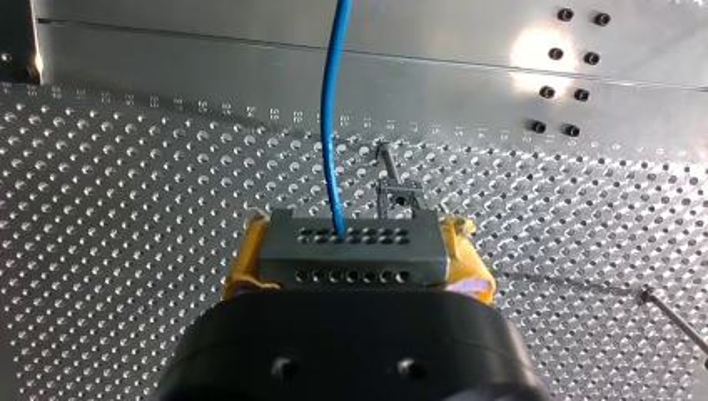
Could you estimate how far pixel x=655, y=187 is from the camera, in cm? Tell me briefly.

Relative to the camera, pixel x=655, y=187 sits at a depth of 47.0 cm.

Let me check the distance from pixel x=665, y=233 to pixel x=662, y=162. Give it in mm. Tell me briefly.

The estimated distance from pixel x=662, y=162 to pixel x=665, y=233 is 73 mm.

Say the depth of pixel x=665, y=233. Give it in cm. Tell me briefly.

The range from the camera to pixel x=665, y=233 is 48.7 cm.

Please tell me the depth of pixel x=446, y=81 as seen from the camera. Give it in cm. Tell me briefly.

Looking through the camera, pixel x=446, y=81 is about 43.4 cm away.

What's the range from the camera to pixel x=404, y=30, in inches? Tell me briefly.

From where the picture was taken, pixel x=404, y=30 is about 16.5 in away.

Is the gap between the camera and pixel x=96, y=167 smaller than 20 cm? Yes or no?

no

